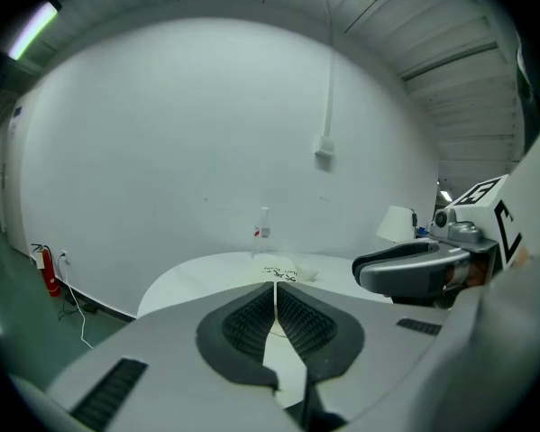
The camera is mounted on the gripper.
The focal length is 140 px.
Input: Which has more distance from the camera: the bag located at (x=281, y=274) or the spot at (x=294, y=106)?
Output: The spot at (x=294, y=106).
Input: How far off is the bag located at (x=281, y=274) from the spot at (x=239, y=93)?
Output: 79.0 cm.
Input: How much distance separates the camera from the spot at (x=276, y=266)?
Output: 41.9 cm.
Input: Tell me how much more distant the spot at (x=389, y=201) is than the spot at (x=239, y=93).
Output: 30.8 cm.
